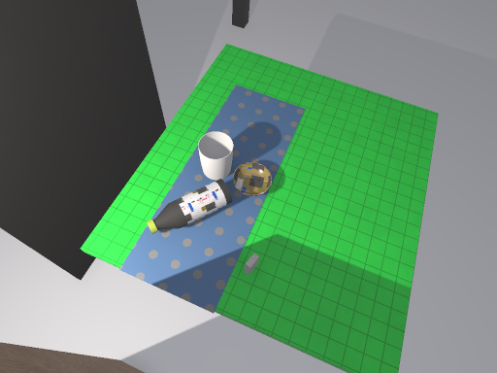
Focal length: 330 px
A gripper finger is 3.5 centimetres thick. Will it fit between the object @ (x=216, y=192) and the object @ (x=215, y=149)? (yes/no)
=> no
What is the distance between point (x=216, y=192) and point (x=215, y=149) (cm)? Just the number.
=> 14.2
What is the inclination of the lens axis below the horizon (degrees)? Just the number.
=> 60
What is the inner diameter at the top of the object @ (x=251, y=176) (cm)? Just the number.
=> 9.0
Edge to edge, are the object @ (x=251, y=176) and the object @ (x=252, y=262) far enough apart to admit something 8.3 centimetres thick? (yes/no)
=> yes
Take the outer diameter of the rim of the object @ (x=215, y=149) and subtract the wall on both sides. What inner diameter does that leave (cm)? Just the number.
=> 7.7
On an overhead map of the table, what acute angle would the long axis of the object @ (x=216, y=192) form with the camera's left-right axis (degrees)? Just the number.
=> 31
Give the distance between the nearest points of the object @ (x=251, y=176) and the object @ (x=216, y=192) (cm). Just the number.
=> 2.6
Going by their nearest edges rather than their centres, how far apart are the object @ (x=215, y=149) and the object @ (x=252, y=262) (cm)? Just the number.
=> 21.2
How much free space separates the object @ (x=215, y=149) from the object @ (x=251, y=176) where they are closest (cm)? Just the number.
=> 1.4
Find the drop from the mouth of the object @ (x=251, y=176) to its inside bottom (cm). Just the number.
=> 2.0
